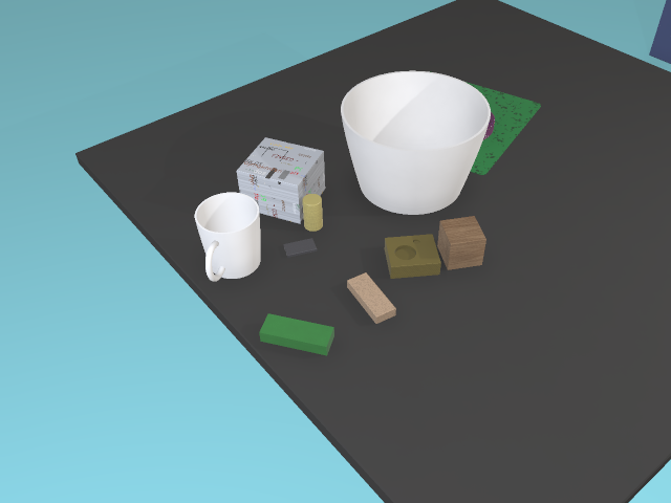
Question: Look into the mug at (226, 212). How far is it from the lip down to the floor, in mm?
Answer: 102 millimetres.

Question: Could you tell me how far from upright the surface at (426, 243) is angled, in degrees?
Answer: 90 deg.

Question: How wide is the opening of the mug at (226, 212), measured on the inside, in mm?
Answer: 94 millimetres.

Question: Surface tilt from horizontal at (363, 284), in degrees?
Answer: 0 deg.

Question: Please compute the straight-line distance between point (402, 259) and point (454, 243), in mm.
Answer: 89 millimetres.

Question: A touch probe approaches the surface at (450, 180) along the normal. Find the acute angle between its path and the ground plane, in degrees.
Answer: 12 deg.

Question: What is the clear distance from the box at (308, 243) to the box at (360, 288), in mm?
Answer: 97 millimetres.

